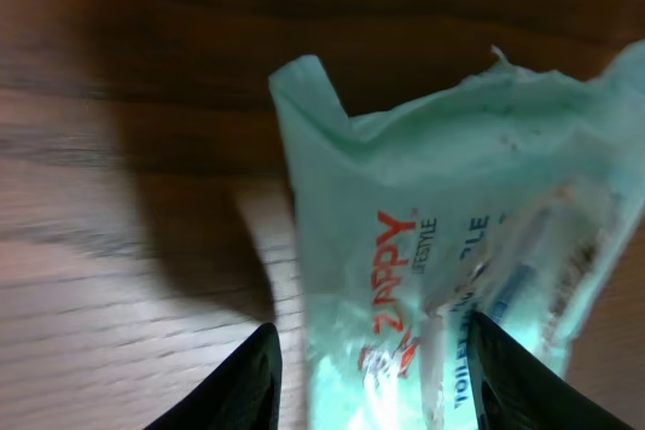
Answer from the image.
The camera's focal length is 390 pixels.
to point at the packet near (472, 190) how must the gripper move in left right and up down
A: left 0.026 metres / up 0.037 metres
B: right 0.026 metres / down 0.037 metres
C: right 0.026 metres / up 0.037 metres
D: left 0.026 metres / down 0.037 metres
-> C
Along the approach axis only, how far from the fingertips to the packet near (472, 190)? In meters, please.
-> 0.016 metres
